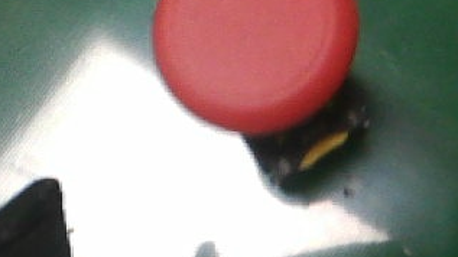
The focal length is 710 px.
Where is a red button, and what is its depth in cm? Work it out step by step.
Position in the image: (255, 18)
Opposite edges: (159, 0), (351, 57)
Size in pixels = sqrt((351 - 159)^2 + (57 - 0)^2) = 200 px
Actual size ≈ 3.7 cm
Depth = focal length * actual size / size in pixels = 710 * 3.7 / 200 = 13.1 cm
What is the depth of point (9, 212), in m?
0.099
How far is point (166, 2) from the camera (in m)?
0.132
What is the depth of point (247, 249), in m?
0.187
